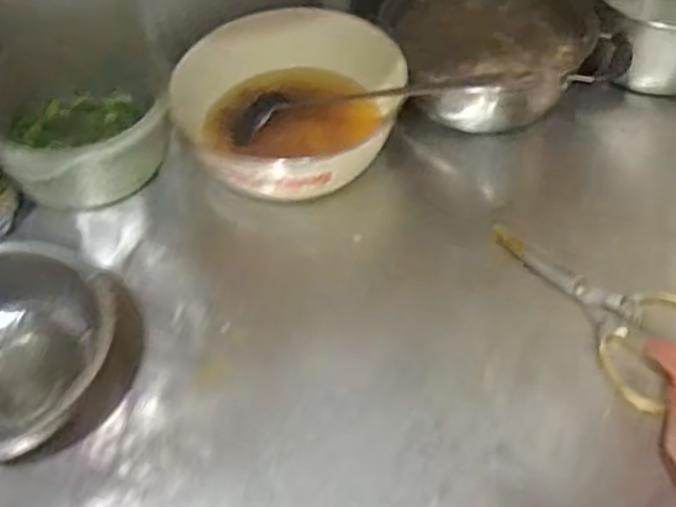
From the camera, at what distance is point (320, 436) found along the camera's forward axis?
1.816 ft

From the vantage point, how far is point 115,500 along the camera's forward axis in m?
0.524

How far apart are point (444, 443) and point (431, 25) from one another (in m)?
0.406

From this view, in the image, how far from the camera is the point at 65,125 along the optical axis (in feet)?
2.342

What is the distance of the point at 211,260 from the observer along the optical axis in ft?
2.138

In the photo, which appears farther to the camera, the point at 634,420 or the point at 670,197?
the point at 670,197

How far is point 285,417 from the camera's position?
561 millimetres

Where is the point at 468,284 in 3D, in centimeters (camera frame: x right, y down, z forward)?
(10.1, 2.2, 61.5)

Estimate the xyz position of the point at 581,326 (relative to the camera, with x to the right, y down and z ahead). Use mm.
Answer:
(178, 51, 583)

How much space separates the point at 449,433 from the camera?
547mm

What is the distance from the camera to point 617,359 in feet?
1.865

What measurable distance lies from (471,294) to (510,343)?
0.050 m

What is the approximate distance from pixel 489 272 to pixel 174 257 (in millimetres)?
260

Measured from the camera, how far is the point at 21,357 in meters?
0.582

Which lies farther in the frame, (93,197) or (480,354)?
(93,197)

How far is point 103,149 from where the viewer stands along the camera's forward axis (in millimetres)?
623

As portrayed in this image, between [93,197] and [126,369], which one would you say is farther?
[93,197]

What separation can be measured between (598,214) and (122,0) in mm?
450

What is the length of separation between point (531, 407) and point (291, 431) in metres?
0.166

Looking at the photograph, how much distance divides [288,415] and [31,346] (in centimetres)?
19.9

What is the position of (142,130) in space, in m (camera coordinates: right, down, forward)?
(-0.165, -0.105, 0.643)
